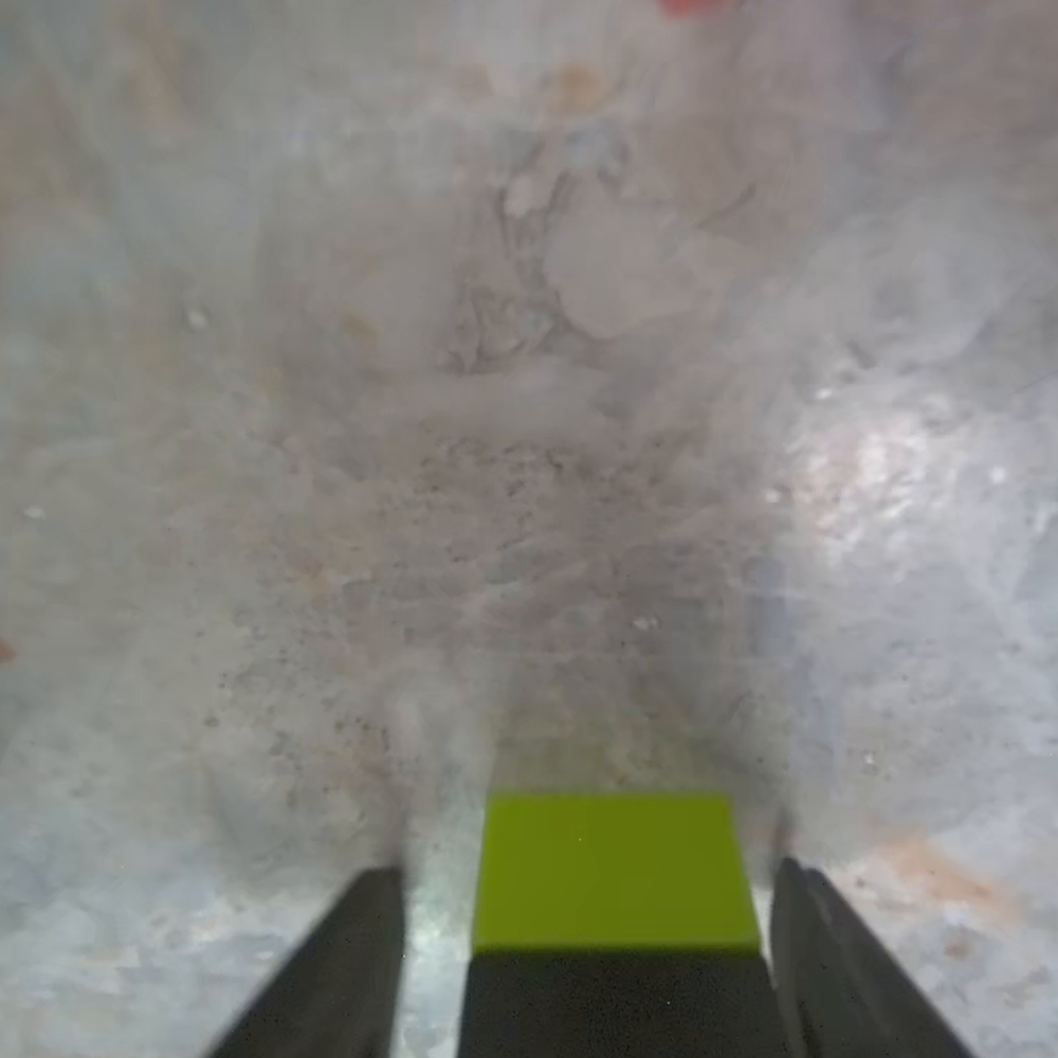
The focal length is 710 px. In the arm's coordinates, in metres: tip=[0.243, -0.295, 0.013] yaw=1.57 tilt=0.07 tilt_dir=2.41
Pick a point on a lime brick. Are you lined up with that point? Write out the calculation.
Lime brick: at (612, 871)
Going straight down, the gripper lands at: (592, 895)
Offset right in the image ≈ 0.001 m
Offset up in the image ≈ 0.017 m
Image right, in the arm's axes = (cos(yaw), sin(yaw)) = (cos(1.57), sin(1.57)) = (0.001, 1.000)
Image up, in the arm's axes = (-sin(yaw), cos(yaw)) = (-1.000, 0.001)
Move = offset right · image right + offset up · image up = 0.001 · (0.001, 1.000) + 0.017 · (-1.000, 0.001) = (-0.017, 0.001) m
Goal = tip + move = (0.243, -0.295) + (-0.017, 0.001) = (0.226, -0.294) m
Distance to move = √((-0.017)² + 0.001²) = 0.017 m
Lined up (within 0.02 m)? 0.017 < 0.02, so yes
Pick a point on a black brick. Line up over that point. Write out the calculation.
Black brick: at (616, 1022)
Going straight down, the gripper lands at: (592, 895)
Offset right in the image ≈ 0.001 m
Offset up in the image ≈ 0.017 m (measured parallel to the ground, though from here the point appears below the landing spot)
Image right, in the arm's axes = (cos(yaw), sin(yaw)) = (cos(1.57), sin(1.57)) = (0.001, 1.000)
Image up, in the arm's axes = (-sin(yaw), cos(yaw)) = (-1.000, 0.001)
Move = offset right · image right + offset up · image up = 0.001 · (0.001, 1.000) + 0.017 · (-1.000, 0.001) = (-0.017, 0.001) m
Goal = tip + move = (0.243, -0.295) + (-0.017, 0.001) = (0.226, -0.294) m
Distance to move = √((-0.017)² + 0.001²) = 0.017 m
Lined up before moving (within 0.02 m)? 0.017 < 0.02, so yes
